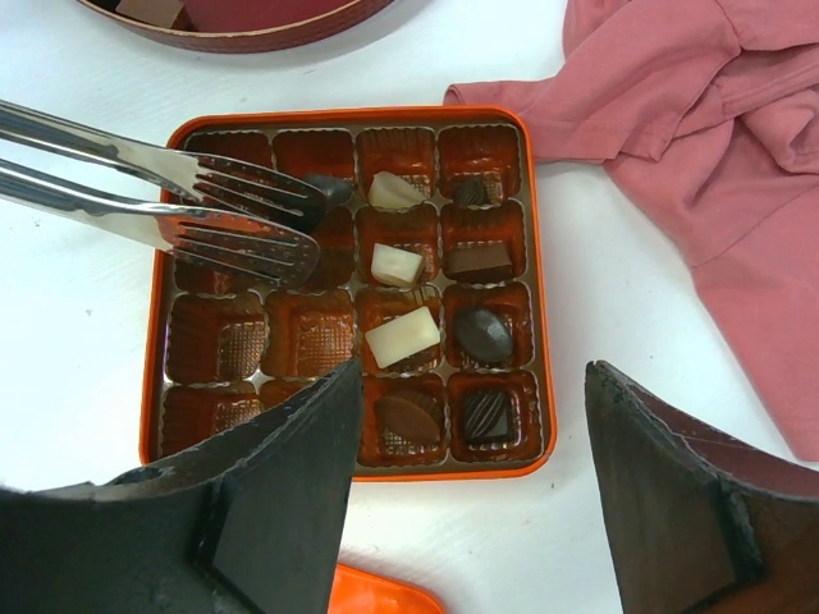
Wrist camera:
Q: What's the distance from my viewpoint to the orange gridded tin @ column 245, row 339 (inches)?
A: 11.3 in
Q: What's the distance from my viewpoint to the chocolate @ column 483, row 335 (inches)?
A: 11.3 in
Q: Not the length, the width: how wide is the chocolate @ column 483, row 335 (inches)?
A: 1.3 in
